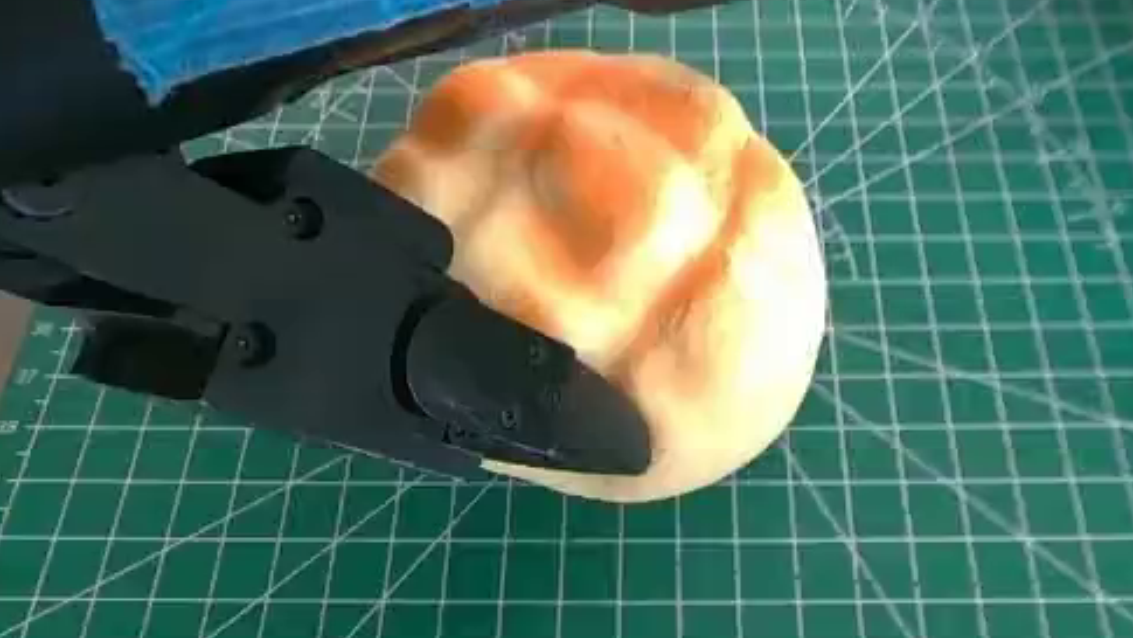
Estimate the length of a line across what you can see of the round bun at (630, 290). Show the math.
Physical size ≈ 7.2 cm
Endpoints: (538, 53), (706, 484)
Size in pixels = sqrt((706 - 538)^2 + (484 - 53)^2) = 463 px
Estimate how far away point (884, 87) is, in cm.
19.6
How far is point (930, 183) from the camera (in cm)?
18.3
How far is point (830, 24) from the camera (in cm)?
20.5
